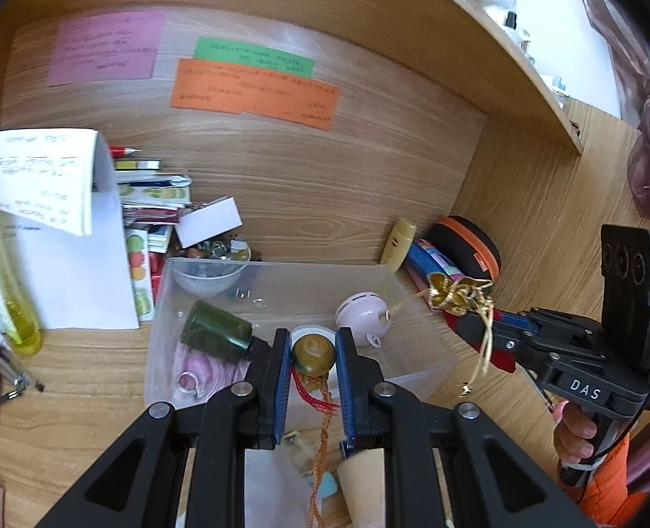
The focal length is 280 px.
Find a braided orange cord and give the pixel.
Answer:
[322, 448]

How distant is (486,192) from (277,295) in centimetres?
41.4

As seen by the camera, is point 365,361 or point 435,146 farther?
point 435,146

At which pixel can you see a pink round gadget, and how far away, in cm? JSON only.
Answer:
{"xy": [362, 318], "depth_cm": 27.2}

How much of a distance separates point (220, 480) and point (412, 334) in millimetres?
267

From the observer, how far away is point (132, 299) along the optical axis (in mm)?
213

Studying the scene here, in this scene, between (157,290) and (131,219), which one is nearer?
(131,219)

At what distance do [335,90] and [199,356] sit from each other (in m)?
0.335

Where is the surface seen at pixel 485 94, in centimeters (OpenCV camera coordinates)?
(23.7, -24.8, 29.7)

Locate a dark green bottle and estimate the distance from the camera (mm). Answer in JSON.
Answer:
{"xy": [217, 332], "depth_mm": 196}

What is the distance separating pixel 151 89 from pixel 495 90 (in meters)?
0.416

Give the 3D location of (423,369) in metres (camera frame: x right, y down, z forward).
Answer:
(0.104, 0.110, 0.261)

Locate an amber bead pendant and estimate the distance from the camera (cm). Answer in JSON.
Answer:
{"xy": [314, 354], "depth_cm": 10.6}

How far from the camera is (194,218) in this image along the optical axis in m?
0.255

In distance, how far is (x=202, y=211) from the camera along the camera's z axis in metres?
0.257

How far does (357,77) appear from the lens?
298 mm

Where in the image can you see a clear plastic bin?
(423, 374)

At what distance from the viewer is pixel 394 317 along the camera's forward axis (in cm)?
31.1

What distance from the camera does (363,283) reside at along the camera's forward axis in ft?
1.095

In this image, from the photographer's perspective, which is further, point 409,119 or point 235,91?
point 409,119

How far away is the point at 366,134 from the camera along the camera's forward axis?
357 millimetres

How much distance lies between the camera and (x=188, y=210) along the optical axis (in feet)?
0.853

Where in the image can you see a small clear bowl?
[213,278]
